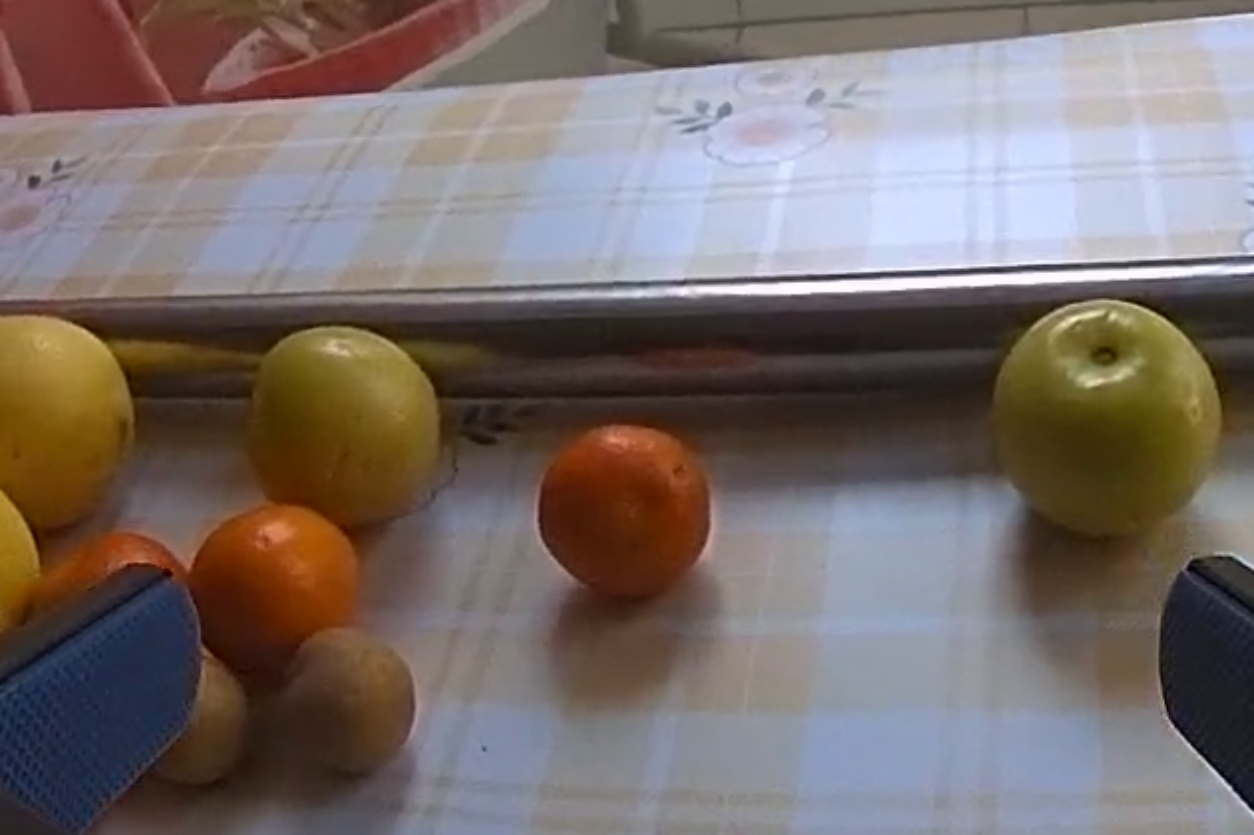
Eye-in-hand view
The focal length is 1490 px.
[INFO] further back: the yellow-green fruit near (342,420) or the green apple near (1107,442): the yellow-green fruit
[INFO] the green apple near (1107,442) aperture needed: 1.8 inches
[INFO] measured distance the yellow-green fruit near (342,420) to the green apple near (1107,442): 6.4 inches
[INFO] spatial distance the steel pole near (547,319) to the big yellow citrus near (20,414): 5.1 inches
